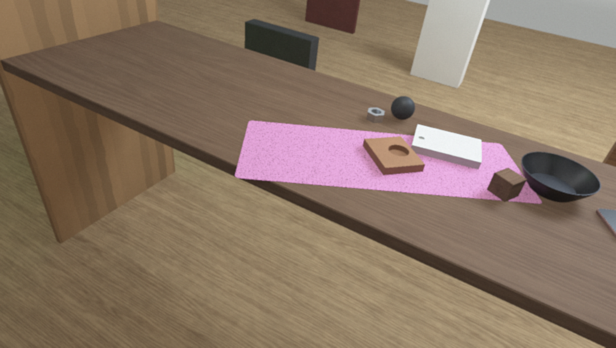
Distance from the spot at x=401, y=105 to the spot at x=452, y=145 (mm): 155
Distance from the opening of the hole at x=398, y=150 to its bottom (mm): 13
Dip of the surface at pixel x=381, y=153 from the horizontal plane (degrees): 0
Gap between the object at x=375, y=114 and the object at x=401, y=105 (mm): 17
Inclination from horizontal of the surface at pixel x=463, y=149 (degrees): 0
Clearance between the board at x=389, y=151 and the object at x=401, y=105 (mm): 94
